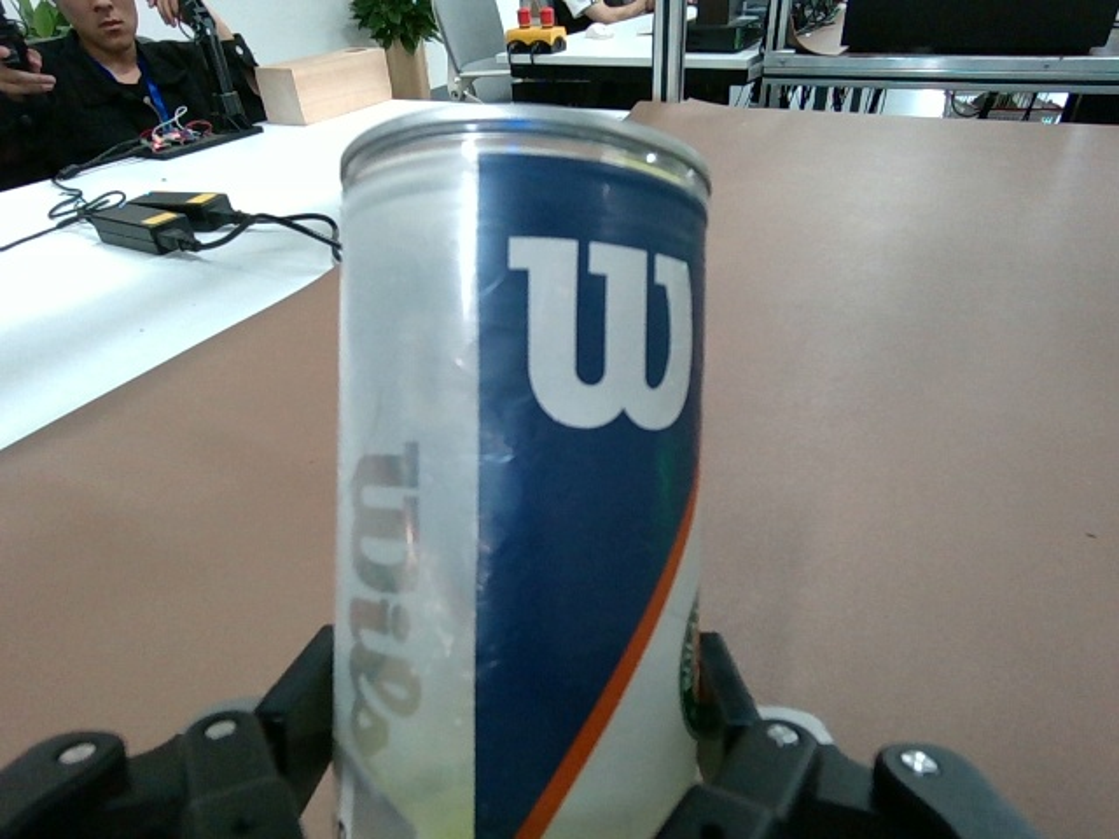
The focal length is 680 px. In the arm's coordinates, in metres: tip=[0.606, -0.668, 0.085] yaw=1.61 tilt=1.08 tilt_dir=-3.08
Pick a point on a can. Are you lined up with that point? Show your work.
Can: pixel (521, 367)
Going straight down, the gripper lands at: (522, 683)
Error right in the image ≈ 0.009 m
Error up in the image ≈ -0.011 m, after correcting for the viewing angle (in raw pixels, the point is above the landing spot)
Image right, in the arm's axes = (cos(yaw), sin(yaw)) = (cos(1.61), sin(1.61)) = (-0.039, 0.999)
Image up, in the arm's axes = (-sin(yaw), cos(yaw)) = (-0.999, -0.039)
Move = error right × image right + error up × image up = 0.009 × (-0.039, 0.999) + (-0.011) × (-0.999, -0.039) = (0.011, 0.009) m
Goal = tip + move = (0.606, -0.668) + (0.011, 0.009) = (0.617, -0.659) m
Distance to move = √(0.011² + 0.009²) = 0.014 m
Lined up (within 0.02 m)? 0.014 < 0.02, so yes
